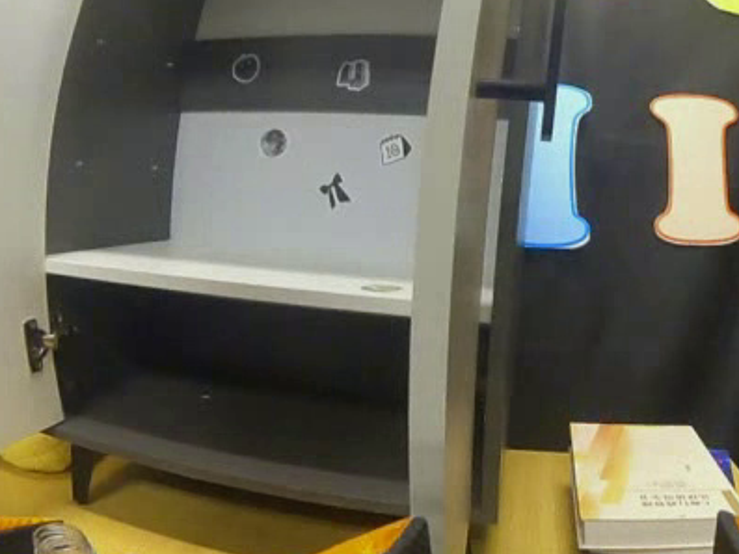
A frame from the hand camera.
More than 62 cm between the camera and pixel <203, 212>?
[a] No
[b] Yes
[b] Yes
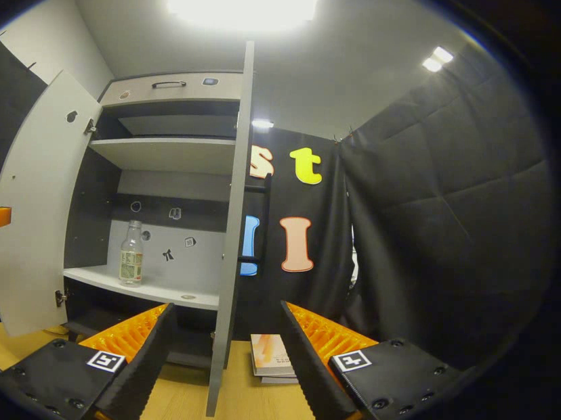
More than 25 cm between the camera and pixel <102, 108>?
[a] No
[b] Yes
[b] Yes
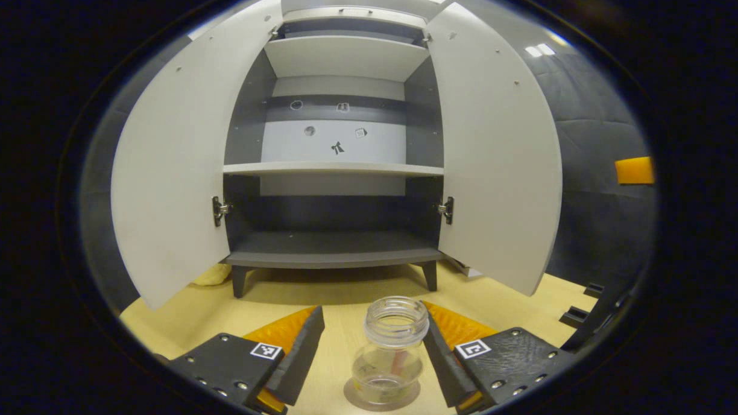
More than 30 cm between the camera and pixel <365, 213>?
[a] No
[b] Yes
[b] Yes
